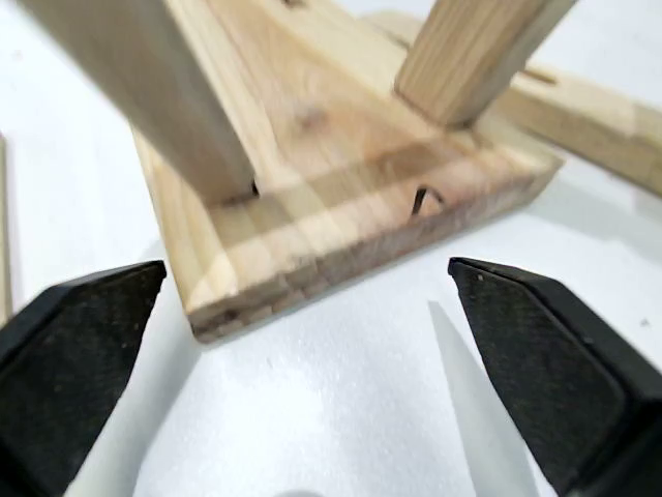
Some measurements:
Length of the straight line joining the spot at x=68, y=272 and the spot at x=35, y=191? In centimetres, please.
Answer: 5.6
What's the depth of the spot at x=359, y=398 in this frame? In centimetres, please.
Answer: 10.1
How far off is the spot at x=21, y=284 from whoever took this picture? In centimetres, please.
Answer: 11.4
